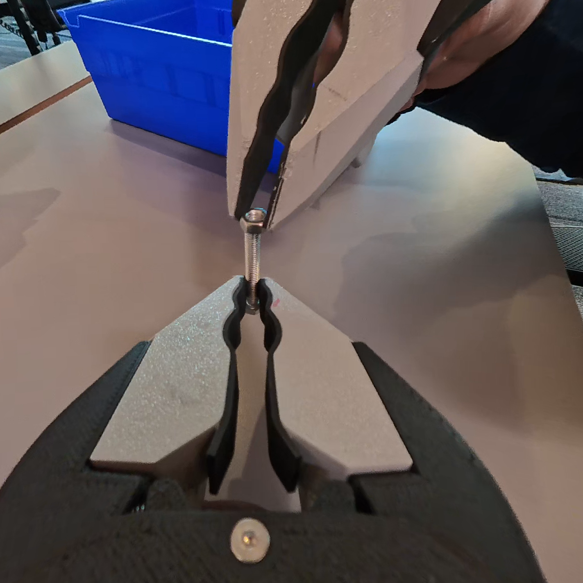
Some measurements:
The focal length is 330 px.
### Who is nearer to the camera, the spot at pixel (320,284) or the silver screw at (250,540)? Answer in a sentence.
The silver screw at (250,540) is closer.

### I'd like the distance from the camera to the spot at pixel (431,447). Give it in mm. Tell me briefly.
69 millimeters.

### What's the distance to the spot at pixel (498,122) from the camera position in mm? Answer in a sentence.
It's roughly 230 millimeters from the lens.

